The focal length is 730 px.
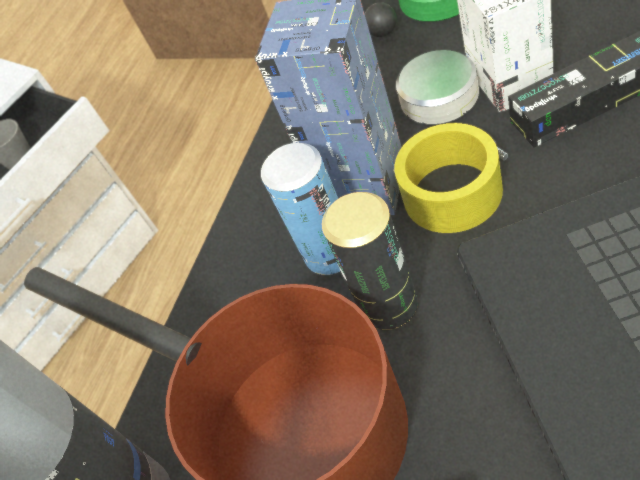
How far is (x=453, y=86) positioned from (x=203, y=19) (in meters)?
1.616

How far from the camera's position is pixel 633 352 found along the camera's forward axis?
55.4cm

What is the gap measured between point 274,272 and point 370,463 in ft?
0.831

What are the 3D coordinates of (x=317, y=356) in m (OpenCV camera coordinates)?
(-0.002, 0.103, 0.639)

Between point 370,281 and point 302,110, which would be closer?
point 370,281

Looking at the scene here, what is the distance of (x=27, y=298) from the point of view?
1652 mm

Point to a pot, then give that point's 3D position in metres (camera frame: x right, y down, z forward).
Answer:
[268, 384], at (-0.045, 0.127, 0.636)

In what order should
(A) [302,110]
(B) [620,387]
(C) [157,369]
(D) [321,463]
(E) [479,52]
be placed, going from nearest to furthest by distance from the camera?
1. (B) [620,387]
2. (D) [321,463]
3. (A) [302,110]
4. (C) [157,369]
5. (E) [479,52]

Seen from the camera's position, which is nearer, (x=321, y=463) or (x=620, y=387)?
(x=620, y=387)

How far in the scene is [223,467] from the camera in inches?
23.66

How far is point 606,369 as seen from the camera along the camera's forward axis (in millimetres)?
552

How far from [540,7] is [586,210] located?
19.4 cm

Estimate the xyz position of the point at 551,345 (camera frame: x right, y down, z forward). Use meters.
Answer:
(0.184, 0.084, 0.576)

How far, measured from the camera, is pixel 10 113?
1595 millimetres

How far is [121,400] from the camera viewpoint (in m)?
1.649

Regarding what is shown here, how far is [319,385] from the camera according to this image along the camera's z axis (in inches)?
24.46

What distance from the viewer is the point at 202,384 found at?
594 millimetres

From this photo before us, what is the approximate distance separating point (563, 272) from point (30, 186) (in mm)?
1097
